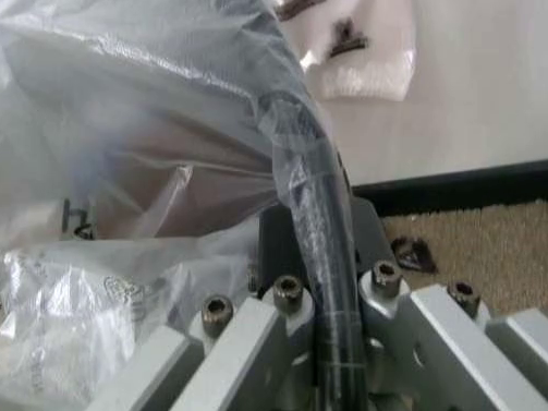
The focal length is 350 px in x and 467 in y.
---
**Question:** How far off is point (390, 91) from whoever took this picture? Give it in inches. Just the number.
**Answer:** 13.7

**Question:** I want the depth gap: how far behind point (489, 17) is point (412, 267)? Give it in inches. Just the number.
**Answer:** 4.9

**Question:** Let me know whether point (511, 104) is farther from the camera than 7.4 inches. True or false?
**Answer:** true

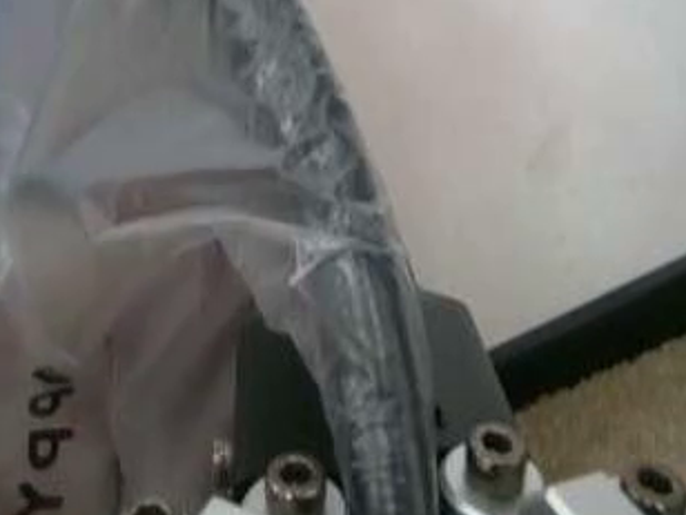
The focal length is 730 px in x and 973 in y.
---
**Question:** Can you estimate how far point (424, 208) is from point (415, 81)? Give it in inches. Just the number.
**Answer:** 2.6

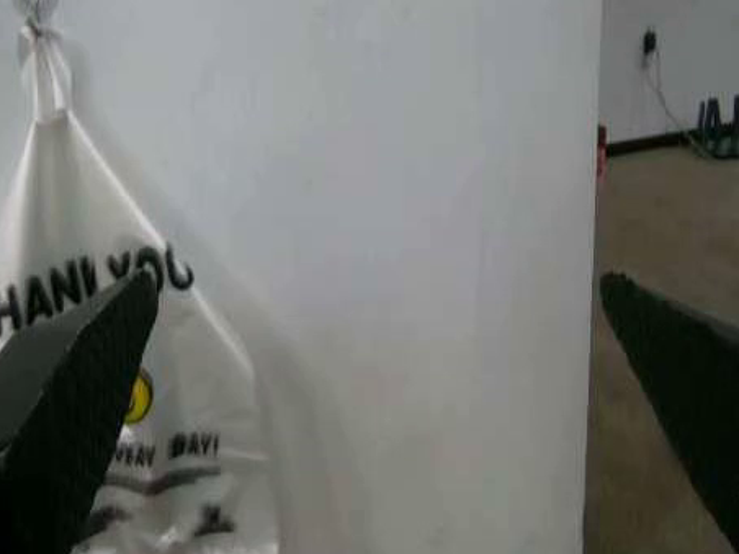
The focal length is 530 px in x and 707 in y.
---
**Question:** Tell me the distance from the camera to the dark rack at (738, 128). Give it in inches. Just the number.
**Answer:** 107.5

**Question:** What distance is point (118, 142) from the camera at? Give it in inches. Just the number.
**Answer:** 18.3

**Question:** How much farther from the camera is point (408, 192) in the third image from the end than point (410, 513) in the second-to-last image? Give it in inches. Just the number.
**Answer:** 16.1

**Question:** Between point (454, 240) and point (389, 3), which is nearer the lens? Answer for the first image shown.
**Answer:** point (389, 3)

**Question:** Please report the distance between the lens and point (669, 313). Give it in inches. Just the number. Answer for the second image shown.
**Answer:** 21.1

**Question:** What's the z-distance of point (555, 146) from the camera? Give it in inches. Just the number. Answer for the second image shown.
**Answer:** 18.2

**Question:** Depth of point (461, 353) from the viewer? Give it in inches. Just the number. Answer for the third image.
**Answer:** 22.5

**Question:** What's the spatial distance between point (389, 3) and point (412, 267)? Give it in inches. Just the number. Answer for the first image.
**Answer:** 10.5

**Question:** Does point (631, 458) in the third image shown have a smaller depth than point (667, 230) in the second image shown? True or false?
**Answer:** false

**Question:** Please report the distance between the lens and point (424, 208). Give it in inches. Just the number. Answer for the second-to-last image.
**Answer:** 18.1

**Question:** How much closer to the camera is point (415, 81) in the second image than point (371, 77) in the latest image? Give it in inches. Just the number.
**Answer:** 2.8

